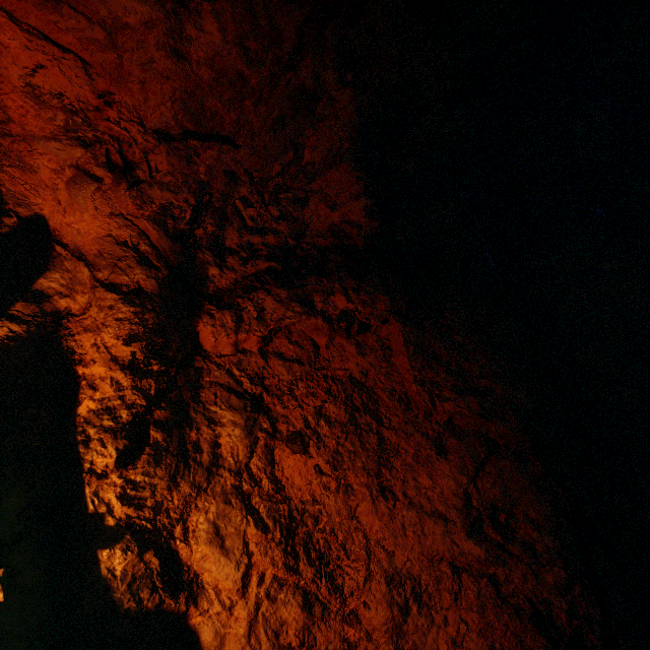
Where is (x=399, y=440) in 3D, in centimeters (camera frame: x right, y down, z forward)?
(57, 88, 247)

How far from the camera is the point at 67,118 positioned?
6.72 ft

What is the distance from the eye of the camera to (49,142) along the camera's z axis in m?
2.14

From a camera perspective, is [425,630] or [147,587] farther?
[147,587]

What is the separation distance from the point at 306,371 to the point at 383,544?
4.46ft

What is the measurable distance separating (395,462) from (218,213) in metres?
2.55

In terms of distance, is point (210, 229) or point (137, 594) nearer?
point (137, 594)

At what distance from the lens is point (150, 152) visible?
242 cm

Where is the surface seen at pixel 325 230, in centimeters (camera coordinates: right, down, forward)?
(0, -91, 310)

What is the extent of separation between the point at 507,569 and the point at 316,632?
131 cm

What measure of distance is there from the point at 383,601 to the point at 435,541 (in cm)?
52

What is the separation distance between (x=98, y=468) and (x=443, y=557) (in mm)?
2468

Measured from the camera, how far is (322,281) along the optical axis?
2945mm

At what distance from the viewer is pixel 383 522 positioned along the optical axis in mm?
2340

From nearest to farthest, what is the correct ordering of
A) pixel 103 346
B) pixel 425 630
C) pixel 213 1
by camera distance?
pixel 213 1, pixel 425 630, pixel 103 346

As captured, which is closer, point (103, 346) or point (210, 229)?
point (103, 346)

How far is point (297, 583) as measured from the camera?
2273 millimetres

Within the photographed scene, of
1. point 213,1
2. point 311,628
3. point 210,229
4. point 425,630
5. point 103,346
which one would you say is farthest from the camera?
point 210,229

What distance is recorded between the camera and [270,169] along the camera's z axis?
2959 mm

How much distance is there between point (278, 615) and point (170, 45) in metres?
3.74

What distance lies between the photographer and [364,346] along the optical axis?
274 cm

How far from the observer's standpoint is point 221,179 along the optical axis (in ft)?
9.22

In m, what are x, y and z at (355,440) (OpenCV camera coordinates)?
(0.24, 0.89, 2.50)
